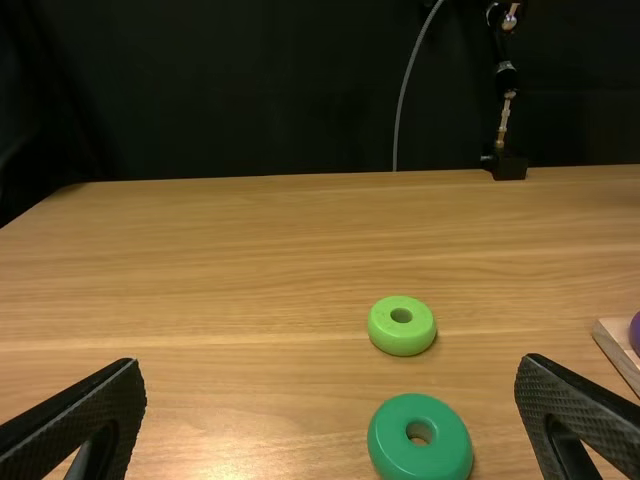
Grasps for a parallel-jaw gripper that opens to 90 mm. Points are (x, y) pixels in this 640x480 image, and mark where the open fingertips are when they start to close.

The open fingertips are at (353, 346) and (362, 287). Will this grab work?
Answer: No

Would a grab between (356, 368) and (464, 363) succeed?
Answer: No

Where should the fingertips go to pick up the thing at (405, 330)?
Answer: [[355, 325], [448, 337]]

